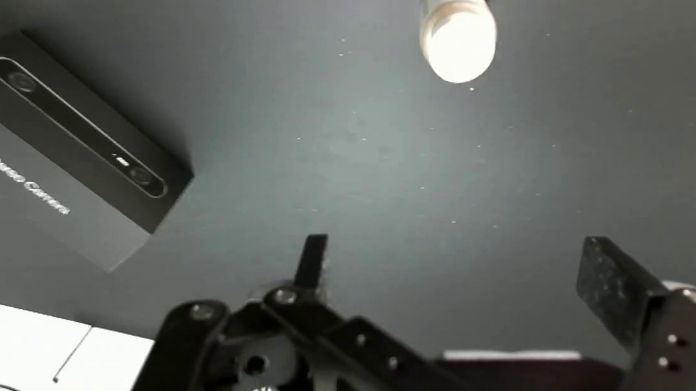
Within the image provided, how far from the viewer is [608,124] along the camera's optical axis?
0.425 metres

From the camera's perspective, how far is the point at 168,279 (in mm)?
612

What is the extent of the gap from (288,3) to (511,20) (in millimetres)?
187

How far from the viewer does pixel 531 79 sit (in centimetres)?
41.0

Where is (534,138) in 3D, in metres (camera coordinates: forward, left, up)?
(0.442, -0.180, 0.055)

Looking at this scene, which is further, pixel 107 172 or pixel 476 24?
pixel 107 172

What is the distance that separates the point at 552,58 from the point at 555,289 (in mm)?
290

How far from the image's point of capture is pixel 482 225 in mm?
508

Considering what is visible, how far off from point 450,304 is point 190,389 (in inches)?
21.05

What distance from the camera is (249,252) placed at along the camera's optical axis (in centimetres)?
56.8

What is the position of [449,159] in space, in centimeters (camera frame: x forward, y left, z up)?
(46.5, -10.3, 3.6)

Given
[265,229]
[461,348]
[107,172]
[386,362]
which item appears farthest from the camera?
[461,348]

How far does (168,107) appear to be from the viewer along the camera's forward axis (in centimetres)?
46.7

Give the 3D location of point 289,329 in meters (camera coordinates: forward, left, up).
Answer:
(0.104, 0.013, -0.030)

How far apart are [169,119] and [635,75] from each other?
0.436m

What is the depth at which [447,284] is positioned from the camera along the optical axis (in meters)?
0.565

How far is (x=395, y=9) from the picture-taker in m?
0.389

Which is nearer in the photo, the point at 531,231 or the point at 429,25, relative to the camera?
the point at 429,25

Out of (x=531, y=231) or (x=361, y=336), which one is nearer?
(x=361, y=336)

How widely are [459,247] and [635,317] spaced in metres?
0.409

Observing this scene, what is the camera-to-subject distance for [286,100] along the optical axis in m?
0.448

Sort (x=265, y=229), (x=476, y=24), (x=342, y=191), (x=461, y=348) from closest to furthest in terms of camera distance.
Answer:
(x=476, y=24)
(x=342, y=191)
(x=265, y=229)
(x=461, y=348)

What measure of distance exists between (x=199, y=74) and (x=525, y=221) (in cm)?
36.4
